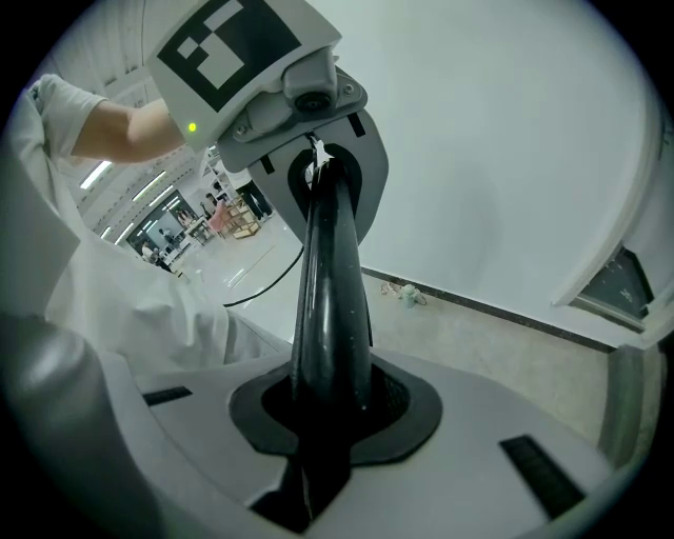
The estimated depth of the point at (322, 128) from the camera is 3.3 inches.
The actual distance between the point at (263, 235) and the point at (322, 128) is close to 120.2 inches.
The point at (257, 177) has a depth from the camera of 3.9 inches.
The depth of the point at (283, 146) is 3.5 inches.
